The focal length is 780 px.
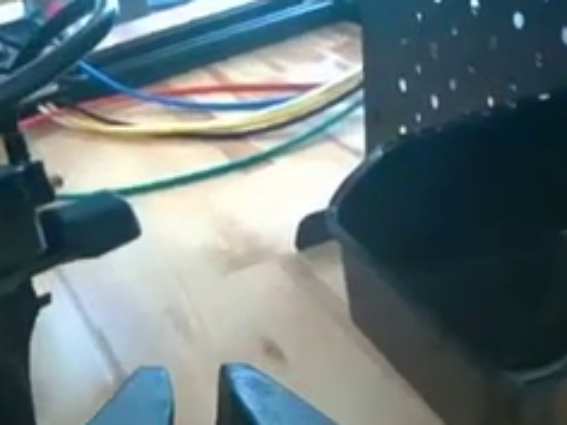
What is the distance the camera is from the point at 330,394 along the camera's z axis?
350 mm

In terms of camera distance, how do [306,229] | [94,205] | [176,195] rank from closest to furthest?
[94,205] → [306,229] → [176,195]

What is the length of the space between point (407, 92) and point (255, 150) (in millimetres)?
163

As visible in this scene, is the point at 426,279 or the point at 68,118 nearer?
the point at 426,279

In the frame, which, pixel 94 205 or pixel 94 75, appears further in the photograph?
pixel 94 75

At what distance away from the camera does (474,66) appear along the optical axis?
0.367 m

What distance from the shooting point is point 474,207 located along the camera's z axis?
0.911ft

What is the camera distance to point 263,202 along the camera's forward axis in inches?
19.56

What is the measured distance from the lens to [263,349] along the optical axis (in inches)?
14.92

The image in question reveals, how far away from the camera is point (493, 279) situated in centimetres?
28.4

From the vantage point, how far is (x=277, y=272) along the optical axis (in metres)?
0.433

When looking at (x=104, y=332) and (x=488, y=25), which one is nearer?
(x=488, y=25)

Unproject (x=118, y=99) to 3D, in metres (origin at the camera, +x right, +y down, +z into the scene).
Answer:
(-0.141, -0.096, 0.657)

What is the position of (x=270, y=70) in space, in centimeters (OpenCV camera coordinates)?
(-1.4, -11.9, 67.7)

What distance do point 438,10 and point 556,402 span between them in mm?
229

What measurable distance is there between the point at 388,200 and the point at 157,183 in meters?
0.295

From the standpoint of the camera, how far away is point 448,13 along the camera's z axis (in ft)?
1.216

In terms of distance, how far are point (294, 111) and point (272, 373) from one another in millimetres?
269

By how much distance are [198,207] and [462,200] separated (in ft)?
0.827

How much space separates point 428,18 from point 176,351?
198mm

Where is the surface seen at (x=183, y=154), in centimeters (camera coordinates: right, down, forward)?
(-7.3, -4.1, 56.3)

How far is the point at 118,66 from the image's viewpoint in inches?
27.12

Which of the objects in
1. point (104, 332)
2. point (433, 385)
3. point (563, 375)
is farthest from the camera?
point (104, 332)
